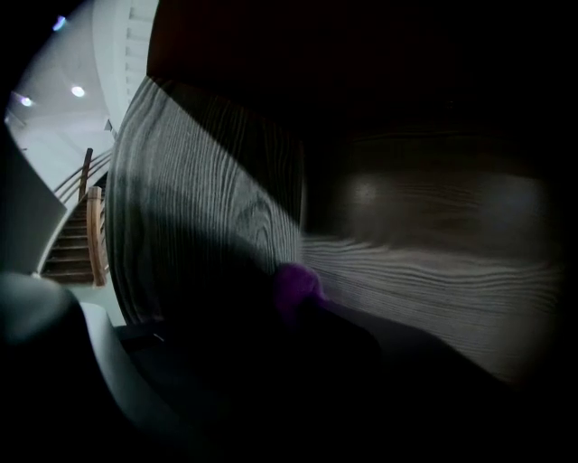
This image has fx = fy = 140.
Let me know the depth of the purple cloth near 295,282.
=> approximately 10.1 centimetres
I want to know how far pixel 309,229 is from the camera.
=> approximately 13.1 centimetres
Depth of pixel 370,183 from the viewer?
=> approximately 9.0 centimetres
For this image, determine the depth of pixel 299,160.
=> approximately 11.9 centimetres
Which of the two, pixel 390,304 or pixel 329,238, is further from the camera?
=> pixel 329,238
What's the z-distance of pixel 261,184 from the camera?
=> approximately 9.3 centimetres
What distance is pixel 277,282 from the camera at?
=> approximately 10.4 centimetres
Estimate how far pixel 390,304 lies from the purple cloth near 295,282 in the physical scene.
=> approximately 7.3 centimetres
